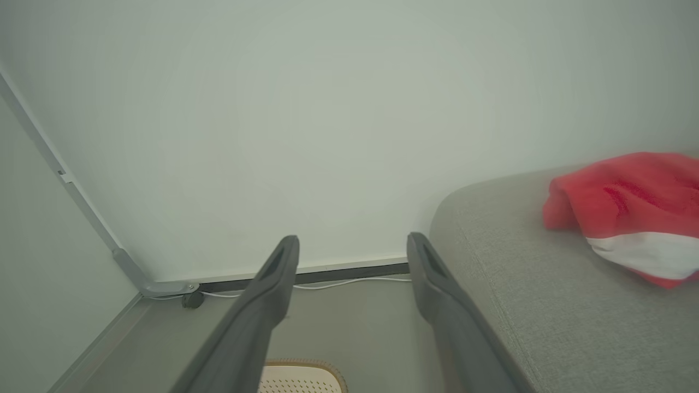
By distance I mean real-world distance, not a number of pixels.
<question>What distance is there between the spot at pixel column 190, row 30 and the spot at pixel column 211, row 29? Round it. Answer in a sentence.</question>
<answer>A straight line from the spot at pixel column 190, row 30 to the spot at pixel column 211, row 29 would be 5cm long.</answer>
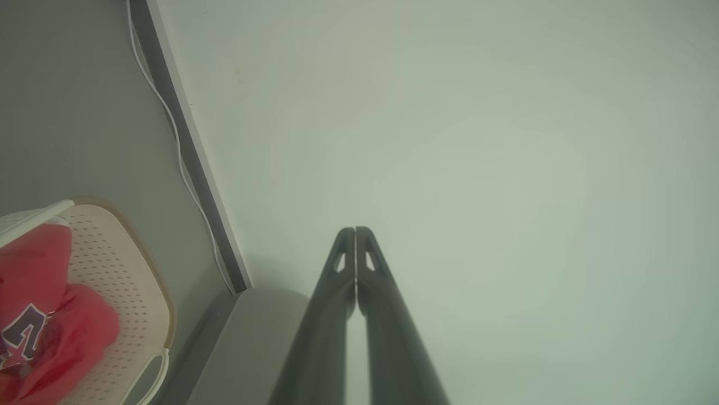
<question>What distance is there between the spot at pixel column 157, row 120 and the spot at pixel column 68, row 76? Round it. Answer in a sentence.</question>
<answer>A straight line from the spot at pixel column 157, row 120 to the spot at pixel column 68, row 76 would be 21cm long.</answer>
